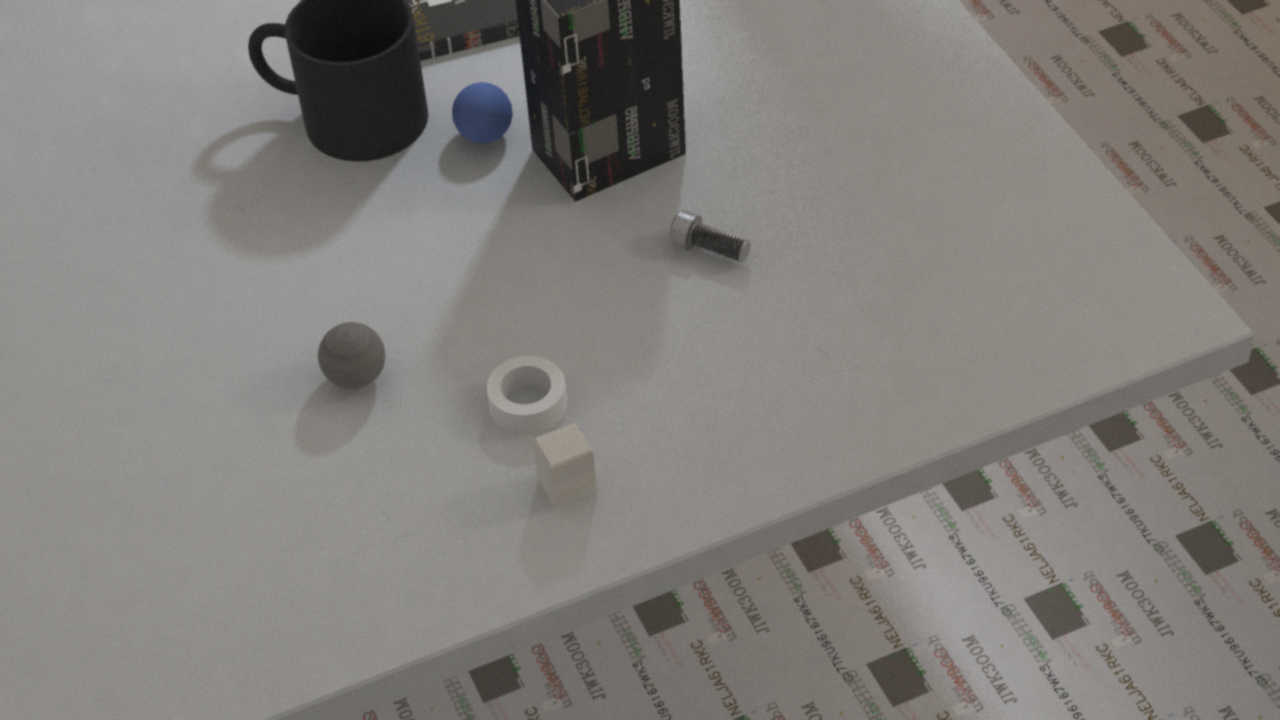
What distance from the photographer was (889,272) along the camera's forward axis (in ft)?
4.726

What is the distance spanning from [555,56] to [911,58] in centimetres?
30.6

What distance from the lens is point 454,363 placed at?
140.4cm

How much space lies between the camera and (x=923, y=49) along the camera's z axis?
5.211 ft

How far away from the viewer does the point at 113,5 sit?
1.666 metres

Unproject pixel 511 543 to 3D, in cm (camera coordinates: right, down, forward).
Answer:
(-7.7, 11.0, 130.6)

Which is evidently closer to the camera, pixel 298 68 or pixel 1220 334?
pixel 1220 334

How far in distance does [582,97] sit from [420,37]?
0.216 meters

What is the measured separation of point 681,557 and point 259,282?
0.367m

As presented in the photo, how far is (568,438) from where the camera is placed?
4.282 feet

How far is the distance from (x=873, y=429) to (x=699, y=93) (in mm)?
335

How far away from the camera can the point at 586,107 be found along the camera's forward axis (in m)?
1.443

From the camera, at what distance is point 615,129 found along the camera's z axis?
4.826 ft

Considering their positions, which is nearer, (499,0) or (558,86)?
(558,86)

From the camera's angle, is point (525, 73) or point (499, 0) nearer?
point (525, 73)

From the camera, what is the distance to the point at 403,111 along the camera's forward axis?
152.0 cm

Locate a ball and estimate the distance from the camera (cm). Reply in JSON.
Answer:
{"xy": [482, 112], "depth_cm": 151.1}

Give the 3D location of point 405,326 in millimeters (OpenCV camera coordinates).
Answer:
(-154, -22, 1428)
